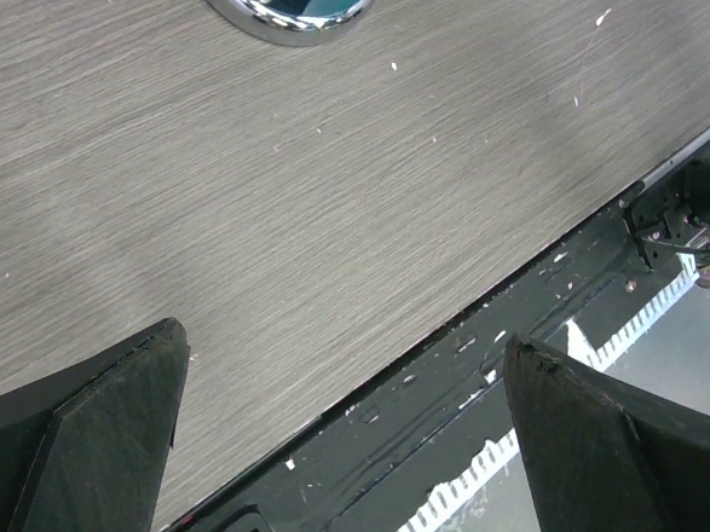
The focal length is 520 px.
what's the real distance the point at (178, 444) to the point at (156, 382)
Tell me briefly. Answer: About 229 mm apart.
please estimate depth for the point at (132, 267)
Tell me briefly. Answer: Estimated at 315 mm.
Say whether the point at (443, 363) is located less than 320 mm from the camera that shot this. Answer: No.
Looking at this photo, would you say the point at (645, 64) is nearer to the camera than the point at (217, 156)? Answer: No.
